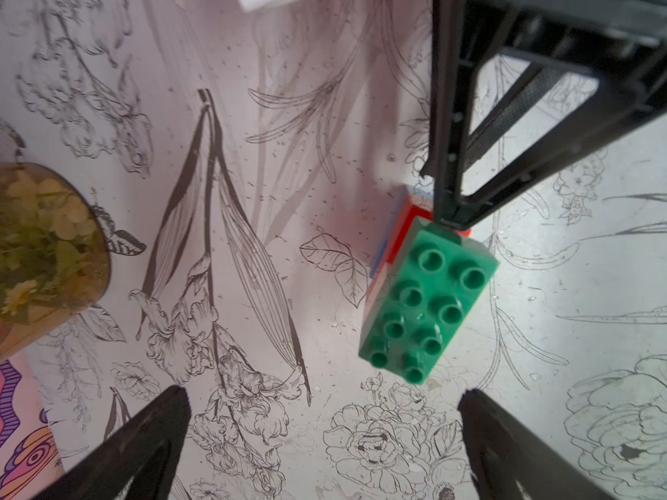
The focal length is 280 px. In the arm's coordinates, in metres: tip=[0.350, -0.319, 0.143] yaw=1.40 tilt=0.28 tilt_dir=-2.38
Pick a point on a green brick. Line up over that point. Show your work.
Green brick: at (443, 268)
Going straight down, the gripper lands at: (364, 262)
Gap right in the image ≈ 0.037 m
Gap up in the image ≈ 0.039 m, after correcting for the viewing angle (in raw pixels, the point is below the landing spot)
Image right, in the arm's axes = (cos(yaw), sin(yaw)) = (cos(1.40), sin(1.40)) = (0.170, 0.985)
Image up, in the arm's axes = (-sin(yaw), cos(yaw)) = (-0.985, 0.170)
Move = gap right × image right + gap up × image up = 0.037 × (0.170, 0.985) + 0.039 × (-0.985, 0.170) = (-0.032, 0.043) m
New position = tip + move = (0.350, -0.319) + (-0.032, 0.043) = (0.318, -0.276) m
Distance to move = √((-0.032)² + 0.043²) = 0.054 m
Lined up before moving (within 0.02 m)? 0.054 ≥ 0.02, so no
